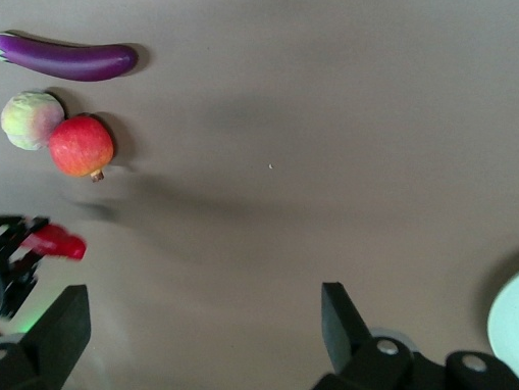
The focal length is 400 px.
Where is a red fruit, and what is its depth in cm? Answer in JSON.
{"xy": [81, 145], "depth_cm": 48.7}
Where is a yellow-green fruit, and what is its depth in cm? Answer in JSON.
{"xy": [31, 114], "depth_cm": 49.1}
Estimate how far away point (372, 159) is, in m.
0.42
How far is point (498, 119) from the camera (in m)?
0.36
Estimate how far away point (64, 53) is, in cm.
47.3
